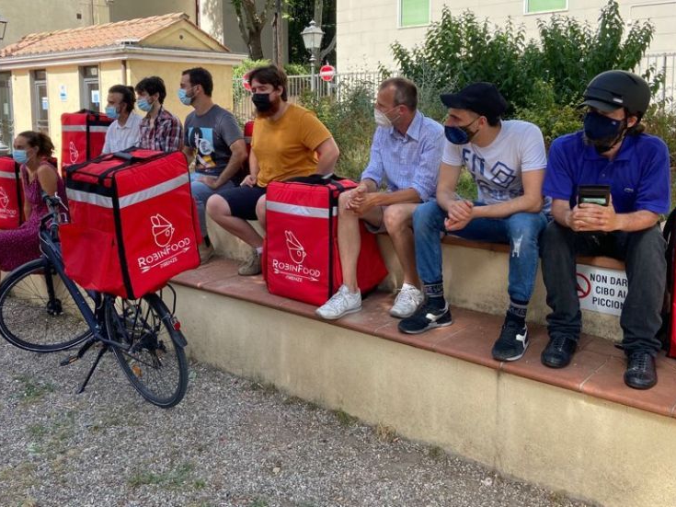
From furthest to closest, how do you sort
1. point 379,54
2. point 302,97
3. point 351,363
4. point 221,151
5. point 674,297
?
point 379,54 > point 302,97 > point 221,151 > point 351,363 > point 674,297

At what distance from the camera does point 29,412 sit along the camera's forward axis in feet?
12.4

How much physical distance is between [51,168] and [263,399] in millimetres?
2200

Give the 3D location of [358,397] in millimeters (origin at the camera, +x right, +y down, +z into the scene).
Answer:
(99, 707, 3626)

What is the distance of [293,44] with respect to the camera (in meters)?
35.4

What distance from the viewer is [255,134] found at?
463cm

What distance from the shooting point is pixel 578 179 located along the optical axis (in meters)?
3.19

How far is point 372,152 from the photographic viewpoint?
13.4 feet

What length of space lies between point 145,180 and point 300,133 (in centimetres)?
125

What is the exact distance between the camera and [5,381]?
417cm

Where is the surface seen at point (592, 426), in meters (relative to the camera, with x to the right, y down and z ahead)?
(0.97, 0.66, 2.85)

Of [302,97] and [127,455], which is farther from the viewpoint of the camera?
[302,97]

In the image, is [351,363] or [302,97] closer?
[351,363]

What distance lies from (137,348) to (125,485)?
3.13 feet

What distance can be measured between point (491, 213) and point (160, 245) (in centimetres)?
158

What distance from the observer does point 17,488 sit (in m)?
3.05

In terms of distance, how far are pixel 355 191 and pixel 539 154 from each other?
864 millimetres

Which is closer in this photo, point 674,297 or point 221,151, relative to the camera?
point 674,297

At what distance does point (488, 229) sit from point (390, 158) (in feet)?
2.38

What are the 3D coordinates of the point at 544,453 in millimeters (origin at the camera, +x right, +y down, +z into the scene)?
(830, 802, 3000)

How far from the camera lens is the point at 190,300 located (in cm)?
440

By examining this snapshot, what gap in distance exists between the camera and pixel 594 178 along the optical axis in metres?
3.16

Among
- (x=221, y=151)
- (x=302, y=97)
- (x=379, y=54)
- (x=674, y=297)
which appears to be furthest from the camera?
(x=379, y=54)
